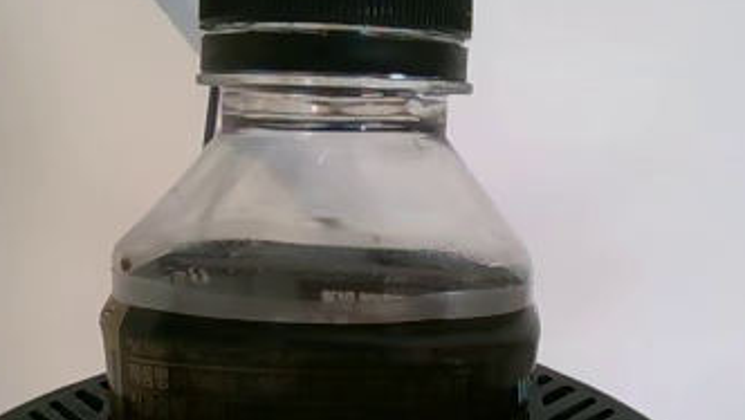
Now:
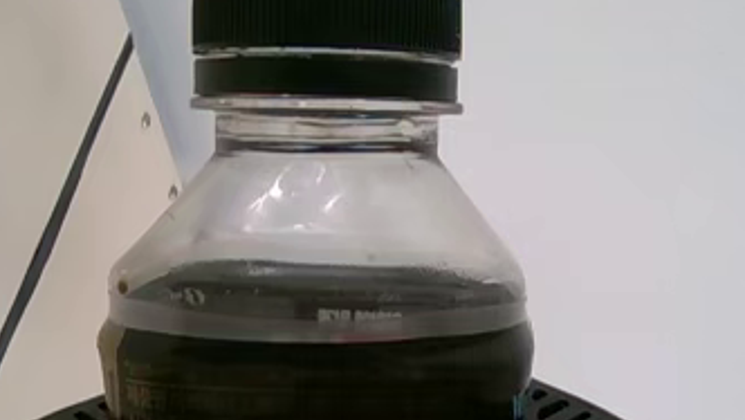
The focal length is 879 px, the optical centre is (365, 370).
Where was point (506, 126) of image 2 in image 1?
[595, 32]
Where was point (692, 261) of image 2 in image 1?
out of view
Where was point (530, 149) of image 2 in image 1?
[628, 46]
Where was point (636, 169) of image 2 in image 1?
out of view
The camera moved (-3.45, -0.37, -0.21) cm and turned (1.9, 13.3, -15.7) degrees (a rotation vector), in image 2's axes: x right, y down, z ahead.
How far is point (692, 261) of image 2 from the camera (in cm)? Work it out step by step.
Same point in image 1: out of view, so can't triangulate
Estimated depth ≈ 77.4 cm
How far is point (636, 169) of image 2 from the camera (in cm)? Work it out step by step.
Same point in image 1: out of view, so can't triangulate
Estimated depth ≈ 70.7 cm
